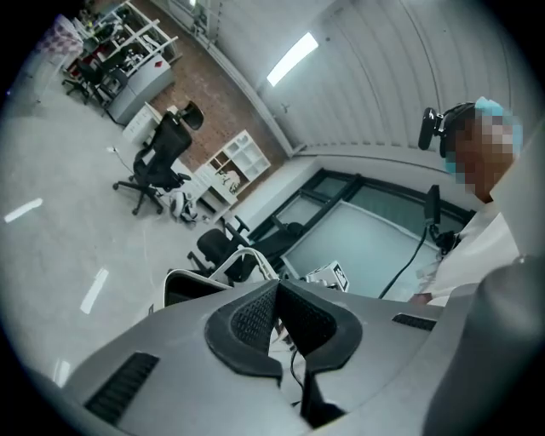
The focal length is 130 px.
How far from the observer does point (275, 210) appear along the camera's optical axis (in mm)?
2385

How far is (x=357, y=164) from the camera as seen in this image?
1.56 m

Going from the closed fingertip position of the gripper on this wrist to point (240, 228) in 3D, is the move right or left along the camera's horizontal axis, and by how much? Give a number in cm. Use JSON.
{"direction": "left", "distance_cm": 38.4}

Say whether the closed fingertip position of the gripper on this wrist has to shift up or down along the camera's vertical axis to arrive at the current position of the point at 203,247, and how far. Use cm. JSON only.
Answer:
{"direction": "down", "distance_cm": 18.8}

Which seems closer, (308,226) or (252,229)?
(308,226)

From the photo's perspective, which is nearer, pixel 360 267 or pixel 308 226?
pixel 360 267

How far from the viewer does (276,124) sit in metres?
2.28

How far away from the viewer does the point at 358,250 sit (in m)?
1.13

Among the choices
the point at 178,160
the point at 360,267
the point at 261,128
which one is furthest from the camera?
the point at 261,128

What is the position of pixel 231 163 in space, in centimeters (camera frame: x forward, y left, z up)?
(250.7, 92.4, 112.5)

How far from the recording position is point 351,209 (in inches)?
57.92

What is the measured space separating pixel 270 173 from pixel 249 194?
0.74 metres

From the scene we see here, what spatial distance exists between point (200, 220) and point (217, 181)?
0.76 m

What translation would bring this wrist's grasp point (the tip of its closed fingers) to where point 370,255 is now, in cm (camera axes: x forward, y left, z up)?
(91.7, -88.2, -30.9)

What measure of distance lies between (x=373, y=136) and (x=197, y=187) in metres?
2.83

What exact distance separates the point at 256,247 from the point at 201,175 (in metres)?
1.72

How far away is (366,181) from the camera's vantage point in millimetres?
1590

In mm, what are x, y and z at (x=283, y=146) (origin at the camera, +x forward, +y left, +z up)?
(2791, -183, 1656)

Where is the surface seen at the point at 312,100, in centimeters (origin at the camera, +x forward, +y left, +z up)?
(151.2, -57.1, 178.8)

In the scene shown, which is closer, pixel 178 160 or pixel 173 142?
pixel 173 142

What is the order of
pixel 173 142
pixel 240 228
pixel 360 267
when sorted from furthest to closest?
pixel 240 228 → pixel 360 267 → pixel 173 142

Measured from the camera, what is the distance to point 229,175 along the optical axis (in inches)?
96.77

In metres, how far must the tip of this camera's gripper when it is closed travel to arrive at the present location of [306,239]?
1.60

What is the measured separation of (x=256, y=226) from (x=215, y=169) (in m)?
1.49

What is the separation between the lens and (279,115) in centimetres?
233.3

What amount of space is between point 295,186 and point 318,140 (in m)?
1.04

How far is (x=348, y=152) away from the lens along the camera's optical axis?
163.2 cm
